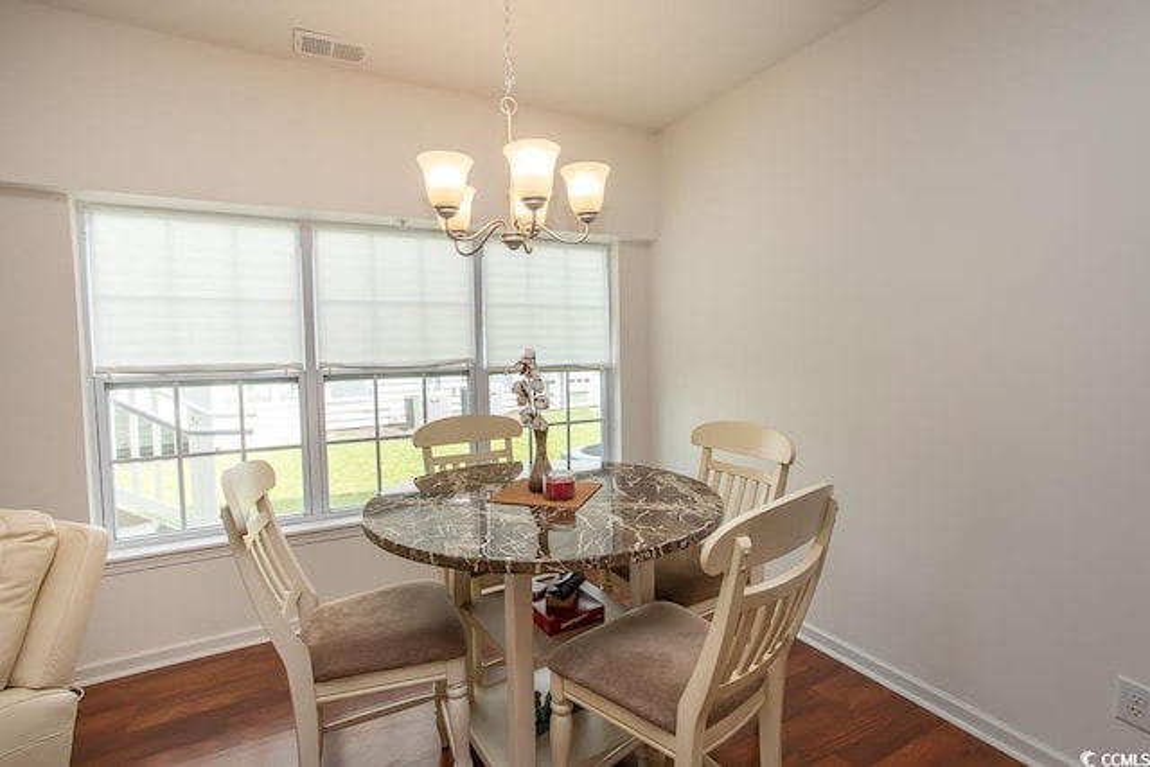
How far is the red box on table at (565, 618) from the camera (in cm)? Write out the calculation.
Edge pixels: (533, 618), (604, 607)
True size ~ 24.2 cm
Size in pixels = sqrt((604 - 533)**2 + (618 - 607)**2) = 72 px
Focal length ~ 540 px
Depth = focal length * true size / size in pixels = 540 * 24.2 / 72 = 181.5 cm
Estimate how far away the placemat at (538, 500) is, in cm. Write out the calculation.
Edge pixels: (493, 494), (595, 494)
True size ~ 33.3 cm
Size in pixels = 595 - 493 = 102 px
Depth = focal length * true size / size in pixels = 540 * 33.3 / 102 = 176.3 cm
